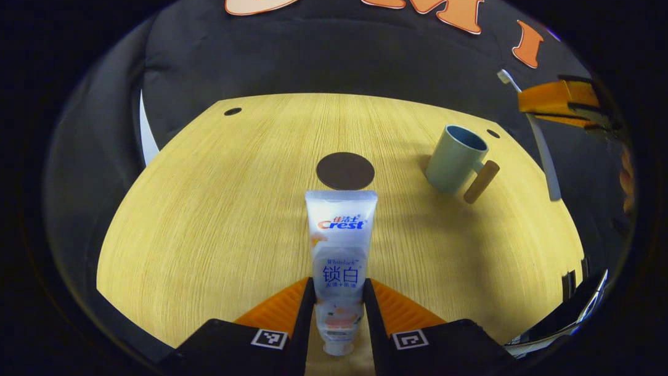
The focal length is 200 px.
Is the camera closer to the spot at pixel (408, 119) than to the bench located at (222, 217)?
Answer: no
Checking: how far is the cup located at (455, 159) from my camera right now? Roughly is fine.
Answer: around 244 millimetres
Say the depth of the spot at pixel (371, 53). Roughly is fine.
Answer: around 444 millimetres
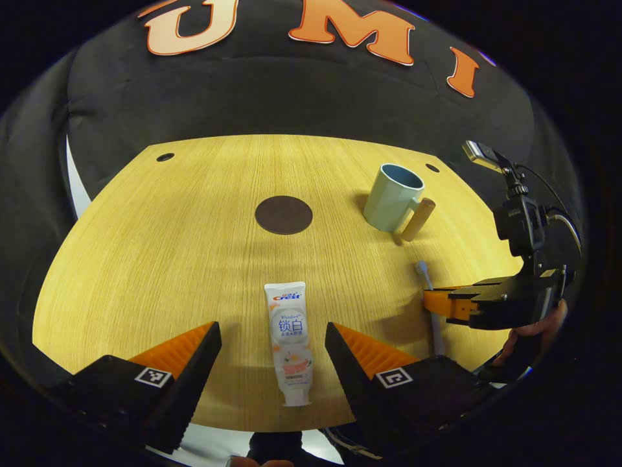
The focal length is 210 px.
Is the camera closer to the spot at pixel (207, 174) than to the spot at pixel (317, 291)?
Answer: no
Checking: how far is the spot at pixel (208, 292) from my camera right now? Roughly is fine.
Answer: around 257 millimetres
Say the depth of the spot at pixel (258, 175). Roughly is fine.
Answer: around 458 millimetres
